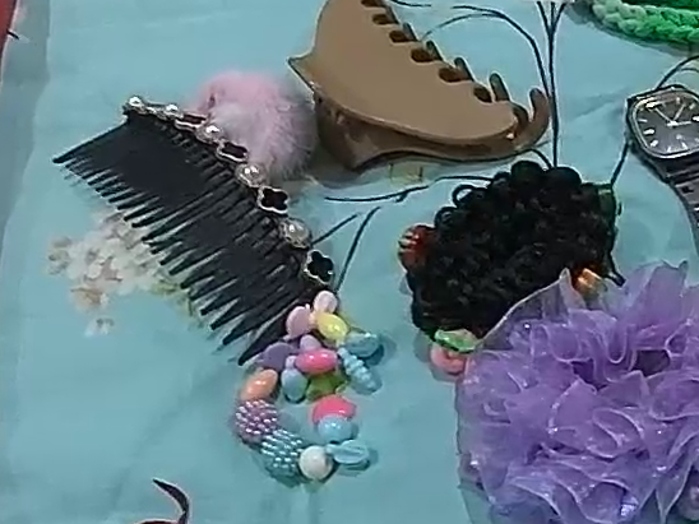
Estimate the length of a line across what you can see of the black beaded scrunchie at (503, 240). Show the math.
Actual size ≈ 6.4 cm
Opposite edges: (411, 292), (611, 191)
Size in pixels = √((611 - 411)² + (292 - 191)²) = 224 px
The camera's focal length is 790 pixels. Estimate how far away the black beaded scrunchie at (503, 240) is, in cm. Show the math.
Distance = focal length × actual size / size in pixels = 790 × 6.4 / 224 = 22.6 cm
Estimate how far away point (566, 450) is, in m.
0.176
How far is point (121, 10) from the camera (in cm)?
30.4
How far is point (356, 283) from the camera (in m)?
0.243
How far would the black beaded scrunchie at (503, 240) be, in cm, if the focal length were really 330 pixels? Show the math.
Distance = focal length × actual size / size in pixels = 330 × 6.4 / 224 = 9.4 cm
